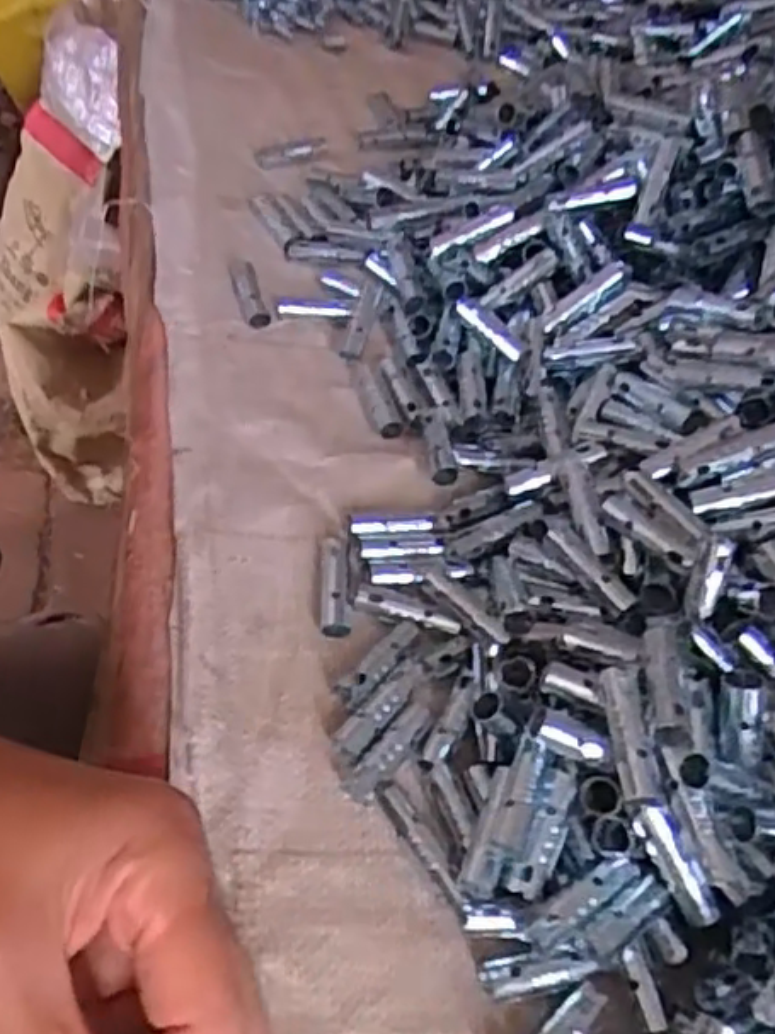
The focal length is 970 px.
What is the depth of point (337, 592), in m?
0.354
